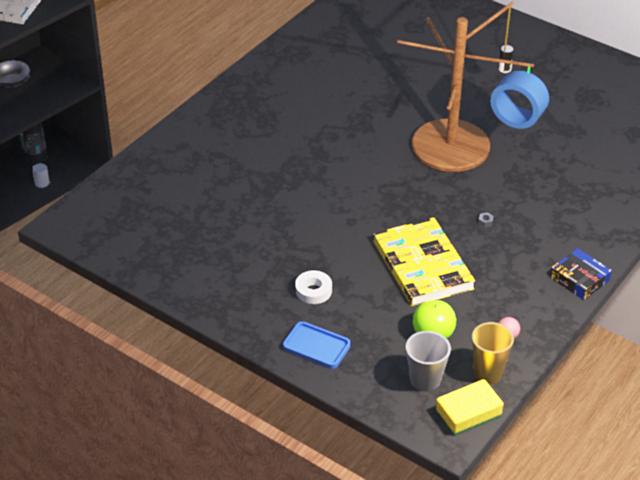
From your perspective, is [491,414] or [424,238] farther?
[424,238]

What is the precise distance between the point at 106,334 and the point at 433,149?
2.957ft

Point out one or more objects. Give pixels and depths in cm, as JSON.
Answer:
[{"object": "cup", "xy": [491, 351], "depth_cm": 237.3}, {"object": "book", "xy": [423, 261], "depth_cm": 263.1}]

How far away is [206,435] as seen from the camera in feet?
7.32

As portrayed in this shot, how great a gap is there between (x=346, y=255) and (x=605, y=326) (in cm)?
124.9

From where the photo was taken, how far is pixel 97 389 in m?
2.37

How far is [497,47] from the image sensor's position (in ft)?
10.37

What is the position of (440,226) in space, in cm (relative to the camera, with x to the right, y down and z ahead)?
(23.2, -2.6, 273.2)

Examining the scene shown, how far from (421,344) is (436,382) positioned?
2.74 inches

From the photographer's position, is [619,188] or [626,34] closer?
[619,188]

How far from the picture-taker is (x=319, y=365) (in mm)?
2471

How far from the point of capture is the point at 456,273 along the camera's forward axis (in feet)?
8.56

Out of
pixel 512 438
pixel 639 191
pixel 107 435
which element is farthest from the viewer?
pixel 512 438

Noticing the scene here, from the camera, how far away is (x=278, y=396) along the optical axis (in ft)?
11.56

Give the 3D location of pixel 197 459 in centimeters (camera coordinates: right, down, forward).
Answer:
(-19.8, 35.6, 229.6)

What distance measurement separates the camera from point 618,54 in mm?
3144

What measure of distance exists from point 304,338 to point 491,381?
1.110ft

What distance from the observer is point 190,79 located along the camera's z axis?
14.644ft
